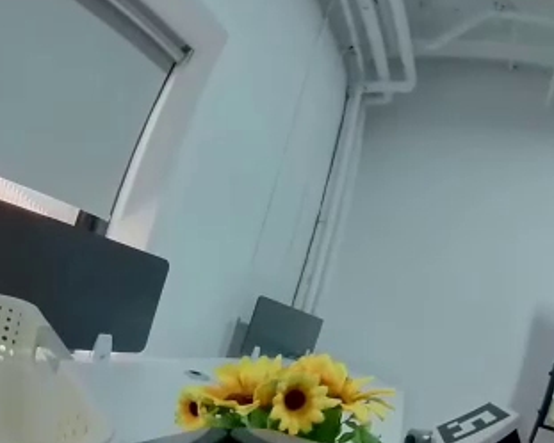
<question>Does point (348, 70) lie beyond 130cm of the camera? Write 1 for yes and 0 for no.</question>
<answer>1</answer>
<question>Which one is less deep in the scene, point (376, 75) or point (132, 326)?</question>
<answer>The nearer one is point (132, 326).</answer>
<question>dist point (376, 75) to point (25, 173)? (Unit: centimeters)</question>
<answer>Roughly 216.3cm in a straight line.</answer>
<question>Not the pixel distance, the real one: how far is point (132, 326) from point (266, 274)? (Unit: centimeters)</question>
<answer>Looks like 73.6cm.</answer>
<question>distance from camera to point (25, 173)? (Unit: centimeters)</question>
<answer>Approximately 50.1cm.</answer>
<question>What's the depth of point (29, 306) in this frame? (Unit: centimeters)</question>
<answer>19.3cm, roughly.</answer>
<question>Less than 200cm from the camera: is that where point (453, 338) is? Write 1 for yes and 0 for no.</question>
<answer>1</answer>
